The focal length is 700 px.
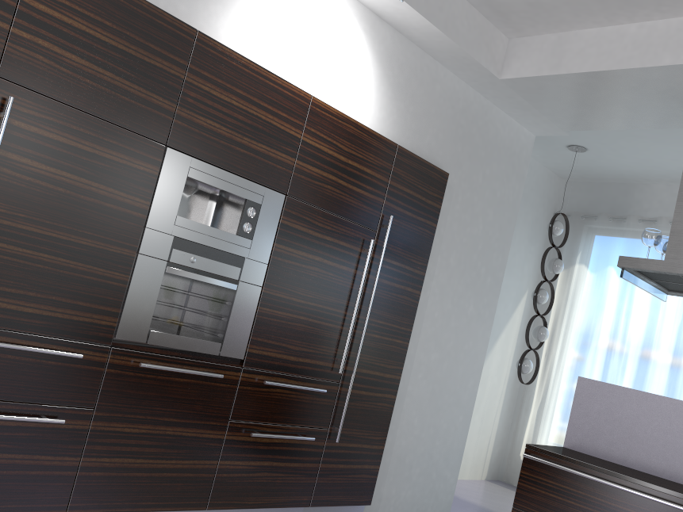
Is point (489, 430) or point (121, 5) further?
point (489, 430)

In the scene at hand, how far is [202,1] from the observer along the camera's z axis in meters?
3.59

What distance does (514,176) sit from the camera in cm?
576

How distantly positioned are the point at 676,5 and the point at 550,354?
4411 mm

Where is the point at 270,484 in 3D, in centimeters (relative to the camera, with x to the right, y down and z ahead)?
(-42, 135, 415)

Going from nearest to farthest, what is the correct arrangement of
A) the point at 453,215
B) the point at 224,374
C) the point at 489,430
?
the point at 224,374
the point at 453,215
the point at 489,430

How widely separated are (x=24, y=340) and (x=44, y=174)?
72cm

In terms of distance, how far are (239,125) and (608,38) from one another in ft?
7.97

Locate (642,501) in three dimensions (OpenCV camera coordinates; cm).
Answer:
(151, 123, 345)

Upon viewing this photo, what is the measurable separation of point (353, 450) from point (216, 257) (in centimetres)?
173

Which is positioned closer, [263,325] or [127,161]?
[127,161]

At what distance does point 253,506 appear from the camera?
160 inches

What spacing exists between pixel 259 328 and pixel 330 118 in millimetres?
1305

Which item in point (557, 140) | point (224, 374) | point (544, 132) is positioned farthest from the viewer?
point (557, 140)

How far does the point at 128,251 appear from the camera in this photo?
3371mm

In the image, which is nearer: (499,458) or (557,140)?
(557,140)

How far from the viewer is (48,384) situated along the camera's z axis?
10.4 ft

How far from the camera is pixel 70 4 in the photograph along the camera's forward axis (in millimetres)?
3070

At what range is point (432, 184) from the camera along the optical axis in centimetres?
493

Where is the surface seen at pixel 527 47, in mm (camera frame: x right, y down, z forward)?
(1286, -1440, 4849)

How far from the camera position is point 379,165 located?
4.53 meters

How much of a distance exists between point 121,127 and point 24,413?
135 cm

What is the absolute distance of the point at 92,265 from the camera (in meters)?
3.25
